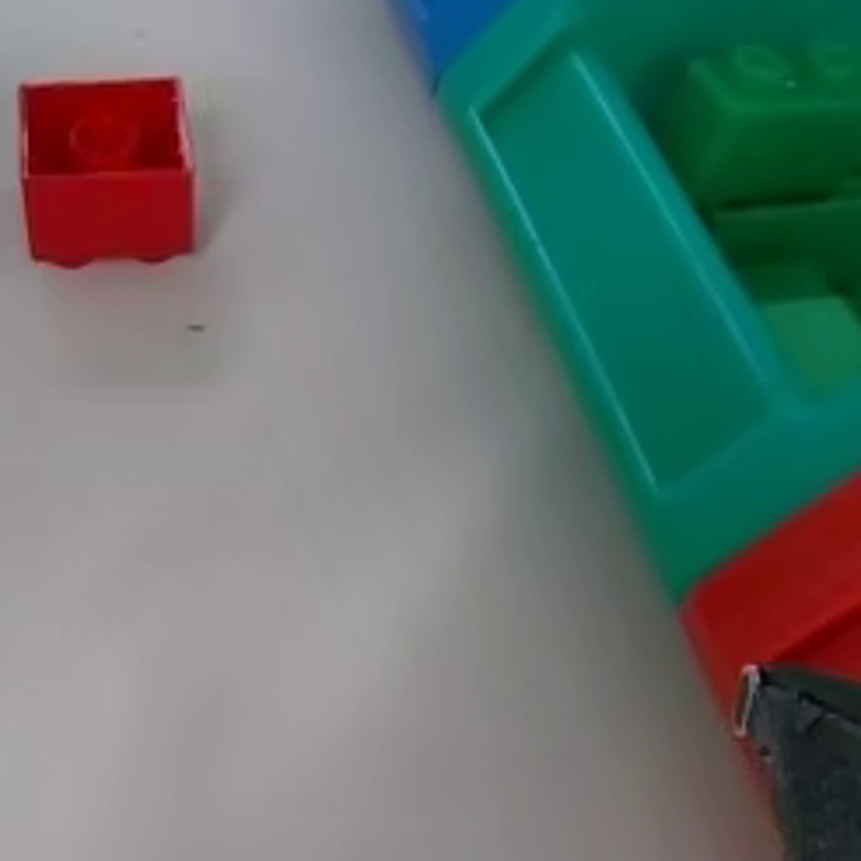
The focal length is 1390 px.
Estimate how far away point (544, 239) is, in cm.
23.1
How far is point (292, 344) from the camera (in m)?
0.263
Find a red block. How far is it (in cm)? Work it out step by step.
Pixel: (106, 166)
Edges: (108, 82), (108, 257)
Apparent size = 257 − 82 = 175 px
Physical size ≈ 3.4 cm
Distance = focal length × physical size / apparent size = 1390 × 3.4 / 175 = 27.0 cm
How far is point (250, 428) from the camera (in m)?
0.250
